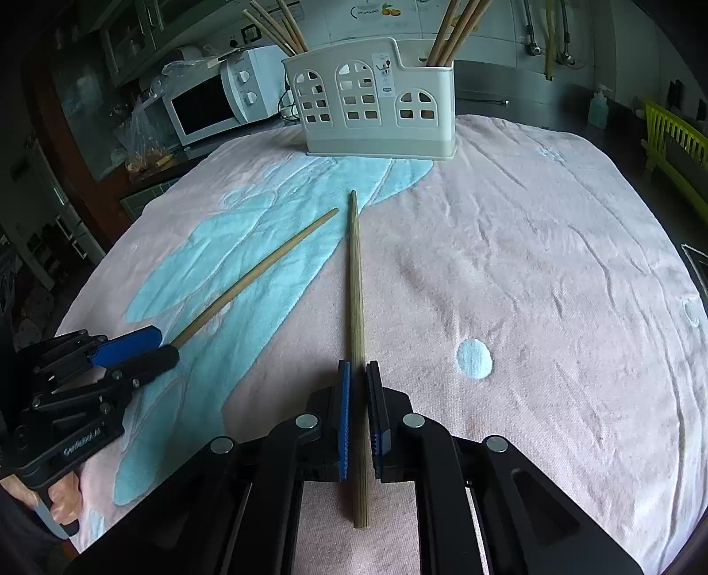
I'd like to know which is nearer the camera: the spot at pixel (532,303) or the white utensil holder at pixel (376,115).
the spot at pixel (532,303)

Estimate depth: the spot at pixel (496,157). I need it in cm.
25.2 centimetres

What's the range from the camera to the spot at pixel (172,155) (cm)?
74.2 centimetres

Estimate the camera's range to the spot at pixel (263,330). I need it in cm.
15.8 centimetres

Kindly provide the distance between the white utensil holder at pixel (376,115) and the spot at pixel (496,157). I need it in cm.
14.5 centimetres

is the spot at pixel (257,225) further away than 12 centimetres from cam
yes

